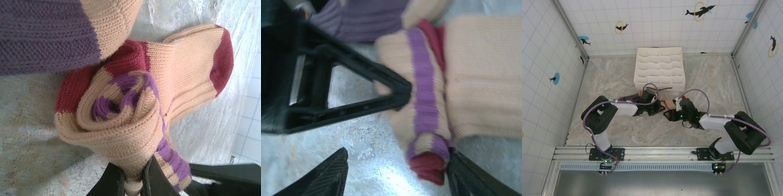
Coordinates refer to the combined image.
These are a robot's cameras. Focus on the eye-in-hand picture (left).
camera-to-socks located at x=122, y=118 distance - 6 cm.
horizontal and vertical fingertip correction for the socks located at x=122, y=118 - Left by 0 cm / up by 4 cm.
